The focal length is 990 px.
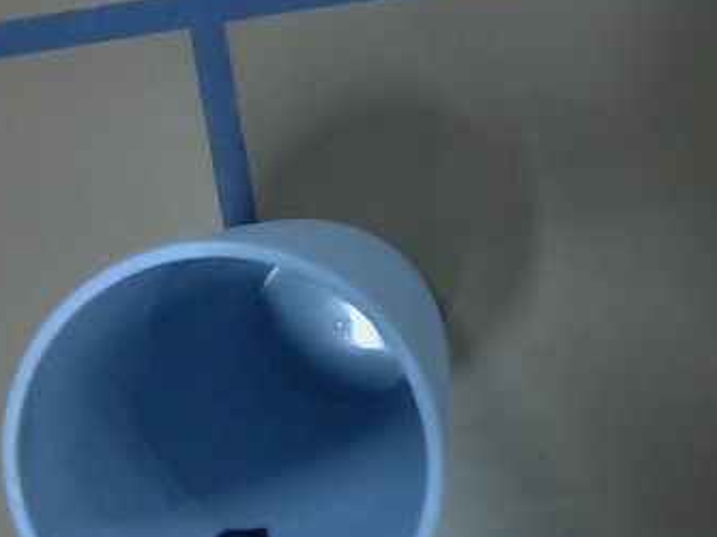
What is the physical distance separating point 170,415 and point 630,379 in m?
0.116

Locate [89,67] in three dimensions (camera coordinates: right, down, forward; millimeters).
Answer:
(-71, -53, 271)

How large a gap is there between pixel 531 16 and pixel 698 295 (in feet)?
0.279

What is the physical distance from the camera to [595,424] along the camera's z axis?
0.263 meters

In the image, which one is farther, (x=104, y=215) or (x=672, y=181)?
(x=104, y=215)

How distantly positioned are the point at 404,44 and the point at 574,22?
1.74 inches

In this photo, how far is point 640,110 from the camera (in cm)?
24.6

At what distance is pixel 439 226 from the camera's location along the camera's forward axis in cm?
26.1

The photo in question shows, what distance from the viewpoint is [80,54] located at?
27.0cm

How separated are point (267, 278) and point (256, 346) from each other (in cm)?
1.8

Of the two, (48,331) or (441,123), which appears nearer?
(48,331)

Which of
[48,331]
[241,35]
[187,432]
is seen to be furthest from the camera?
[241,35]

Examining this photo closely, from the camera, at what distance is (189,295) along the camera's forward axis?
0.250 m

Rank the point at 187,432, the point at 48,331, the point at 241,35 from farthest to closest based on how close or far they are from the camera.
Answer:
the point at 241,35, the point at 187,432, the point at 48,331

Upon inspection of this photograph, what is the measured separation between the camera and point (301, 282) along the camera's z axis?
268 millimetres

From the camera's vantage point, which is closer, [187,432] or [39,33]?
[187,432]

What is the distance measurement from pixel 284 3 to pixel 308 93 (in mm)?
24

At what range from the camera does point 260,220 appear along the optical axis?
0.886 ft

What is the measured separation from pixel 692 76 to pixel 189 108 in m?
0.131

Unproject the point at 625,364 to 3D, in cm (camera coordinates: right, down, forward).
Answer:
(7.0, 2.6, 25.9)

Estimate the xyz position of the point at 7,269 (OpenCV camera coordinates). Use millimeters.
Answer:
(-94, 0, 285)

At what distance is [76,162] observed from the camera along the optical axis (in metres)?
0.276

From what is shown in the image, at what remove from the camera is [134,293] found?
21.8 cm
